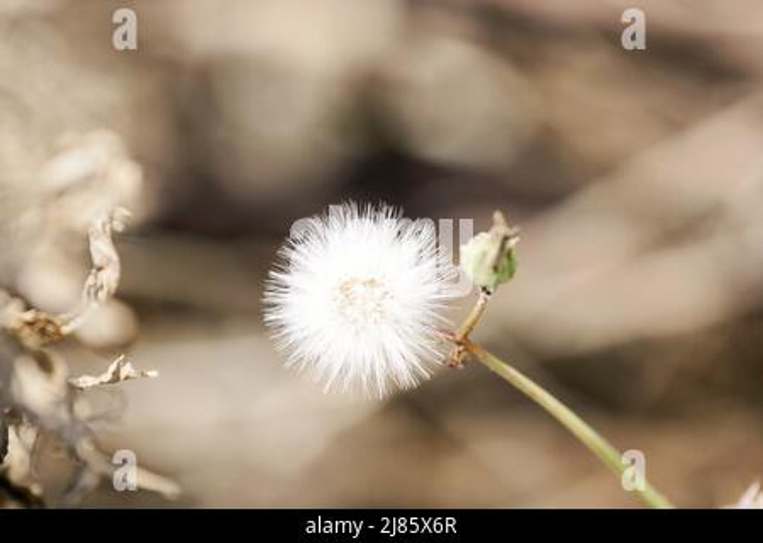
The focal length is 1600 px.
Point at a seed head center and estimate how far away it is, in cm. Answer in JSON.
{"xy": [363, 301], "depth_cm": 21.1}
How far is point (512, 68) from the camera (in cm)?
24.5
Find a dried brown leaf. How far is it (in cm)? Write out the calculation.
Location: (112, 375)
Opposite edges: (70, 384), (156, 372)
Apparent span = √((156 − 70)² + (384 − 372)²) = 87 px
Physical span ≈ 1.2 cm
Distance = focal length × physical span / apparent span = 1600 × 1.2 / 87 = 22.1 cm
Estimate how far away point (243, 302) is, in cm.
24.1
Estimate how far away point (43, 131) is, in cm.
23.5
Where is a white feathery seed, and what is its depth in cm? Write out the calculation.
Location: (362, 299)
Opposite edges: (362, 207), (362, 391)
Apparent span = 391 − 207 = 184 px
Physical span ≈ 2.5 cm
Distance = focal length × physical span / apparent span = 1600 × 2.5 / 184 = 21.7 cm
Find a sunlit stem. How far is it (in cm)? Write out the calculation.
Location: (565, 419)
Opposite edges: (463, 338), (672, 508)
Apparent span = √((672 − 463)² + (508 − 338)²) = 269 px
Physical span ≈ 3.5 cm
Distance = focal length × physical span / apparent span = 1600 × 3.5 / 269 = 20.8 cm
